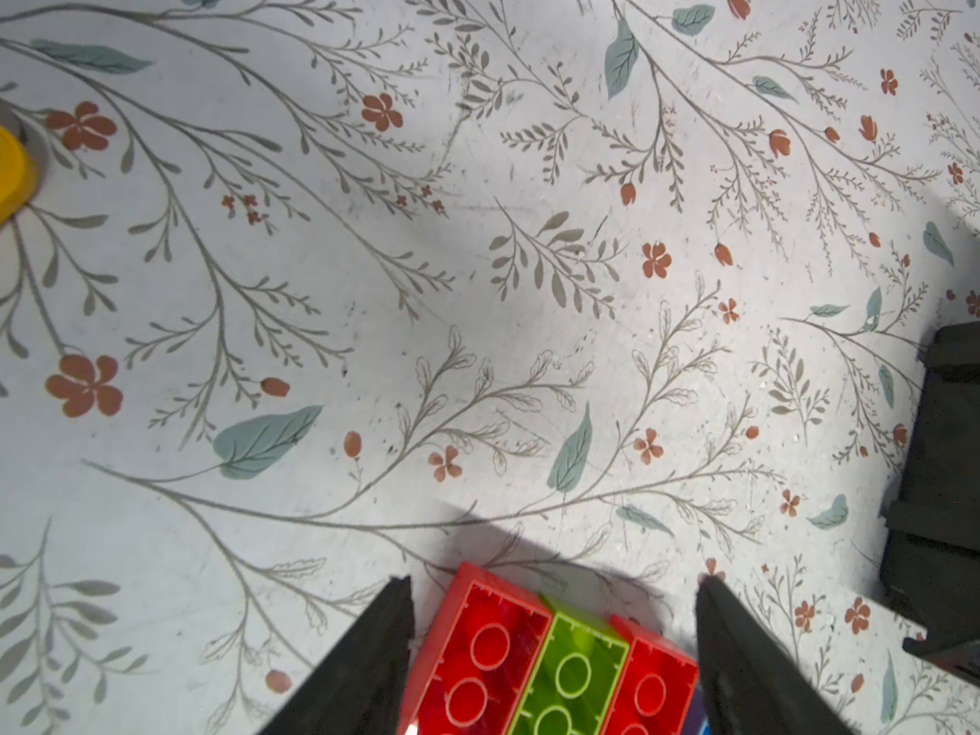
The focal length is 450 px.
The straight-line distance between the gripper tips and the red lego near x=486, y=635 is 70 millimeters.
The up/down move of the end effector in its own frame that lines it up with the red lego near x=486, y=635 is 60 millimeters down.
